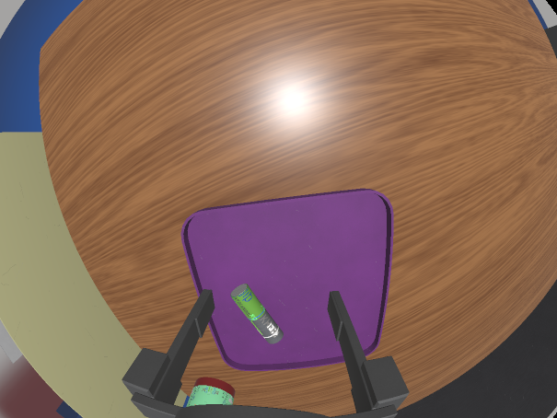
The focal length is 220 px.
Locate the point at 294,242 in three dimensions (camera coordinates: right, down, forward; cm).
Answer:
(1.3, 2.7, 17.4)

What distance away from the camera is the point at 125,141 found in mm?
160

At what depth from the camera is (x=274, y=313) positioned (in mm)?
190

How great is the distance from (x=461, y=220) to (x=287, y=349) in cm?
23.4

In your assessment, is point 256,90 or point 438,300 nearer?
point 256,90

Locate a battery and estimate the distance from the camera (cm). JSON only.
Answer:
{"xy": [257, 313], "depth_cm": 17.1}

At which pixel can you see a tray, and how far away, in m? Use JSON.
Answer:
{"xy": [294, 272], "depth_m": 0.180}

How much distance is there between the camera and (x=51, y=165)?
0.163 m

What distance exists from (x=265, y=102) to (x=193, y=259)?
0.146 metres

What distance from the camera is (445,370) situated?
9.02 inches

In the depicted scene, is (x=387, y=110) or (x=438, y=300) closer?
(x=387, y=110)

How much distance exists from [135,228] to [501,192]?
416 millimetres

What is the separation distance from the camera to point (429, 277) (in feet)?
0.608

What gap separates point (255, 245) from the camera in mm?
175

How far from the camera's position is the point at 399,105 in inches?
5.98

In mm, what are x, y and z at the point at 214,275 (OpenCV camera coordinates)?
(-57, 60, 182)

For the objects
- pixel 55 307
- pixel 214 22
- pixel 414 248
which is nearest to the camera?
pixel 214 22

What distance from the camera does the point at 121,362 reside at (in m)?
0.344

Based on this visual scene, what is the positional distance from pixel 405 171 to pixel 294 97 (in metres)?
0.113
